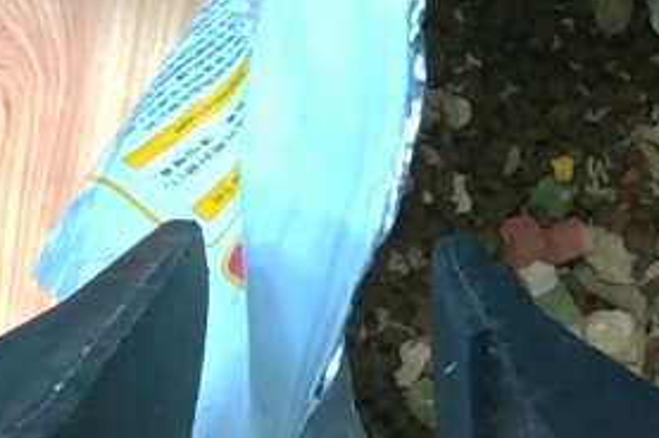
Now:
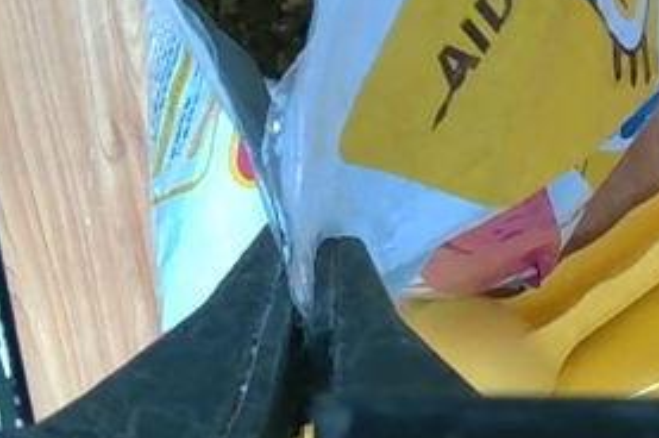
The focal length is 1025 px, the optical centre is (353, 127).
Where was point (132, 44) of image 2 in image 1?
hidden
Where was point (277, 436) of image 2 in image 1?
on the gripper
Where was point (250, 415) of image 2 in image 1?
on the gripper
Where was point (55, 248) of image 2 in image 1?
out of view
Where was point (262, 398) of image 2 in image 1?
on the gripper
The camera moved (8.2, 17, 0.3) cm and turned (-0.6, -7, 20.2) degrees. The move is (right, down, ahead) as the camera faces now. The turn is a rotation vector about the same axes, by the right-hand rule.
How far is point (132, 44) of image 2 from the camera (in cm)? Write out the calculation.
Match in image 1: hidden, so can't triangulate
Depth by eye: about 41.9 cm
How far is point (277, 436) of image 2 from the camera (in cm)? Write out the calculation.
Match in image 1: it moves with the camera, so can't triangulate
Depth by eye: about 8.9 cm
